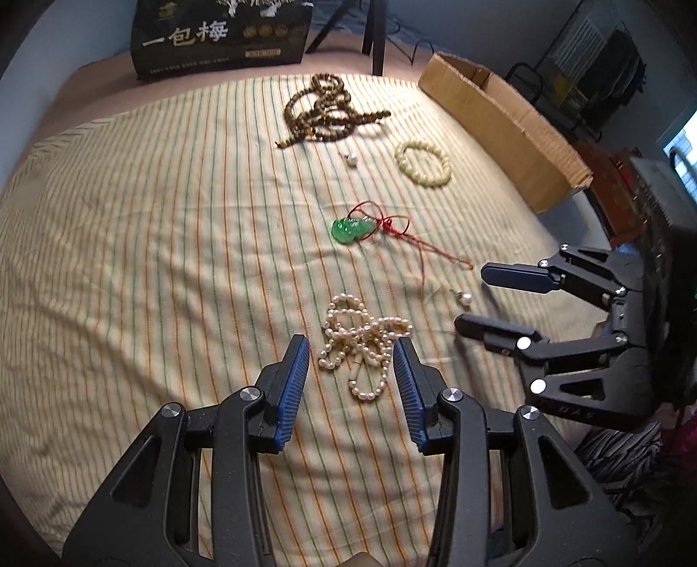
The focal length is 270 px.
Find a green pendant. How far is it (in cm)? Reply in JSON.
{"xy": [344, 229], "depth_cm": 17.5}
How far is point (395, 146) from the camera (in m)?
0.229
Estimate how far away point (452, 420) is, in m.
0.065
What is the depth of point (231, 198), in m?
0.164
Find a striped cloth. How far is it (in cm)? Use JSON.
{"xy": [168, 249], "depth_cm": 13.8}
